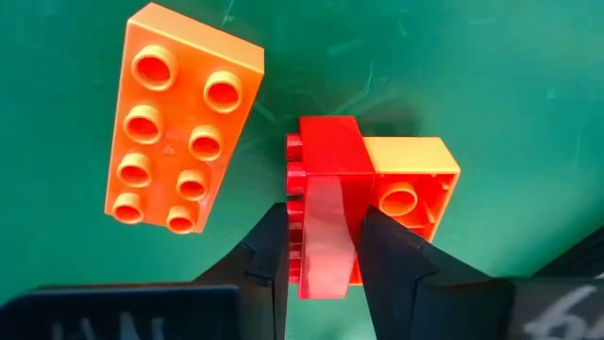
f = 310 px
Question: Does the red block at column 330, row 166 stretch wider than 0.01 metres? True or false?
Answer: true

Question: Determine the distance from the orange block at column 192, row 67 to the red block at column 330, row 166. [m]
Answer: Looks like 0.044 metres.

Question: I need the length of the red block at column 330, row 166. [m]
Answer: 0.067 metres or so.

